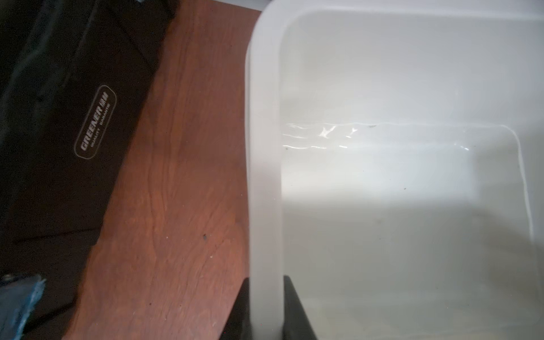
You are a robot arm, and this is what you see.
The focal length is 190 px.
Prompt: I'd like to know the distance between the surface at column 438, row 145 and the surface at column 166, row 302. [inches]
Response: 13.9in

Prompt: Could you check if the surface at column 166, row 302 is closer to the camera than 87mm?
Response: No

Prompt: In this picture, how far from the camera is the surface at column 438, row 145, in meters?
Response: 0.231m

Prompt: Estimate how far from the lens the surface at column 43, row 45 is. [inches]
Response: 4.4in

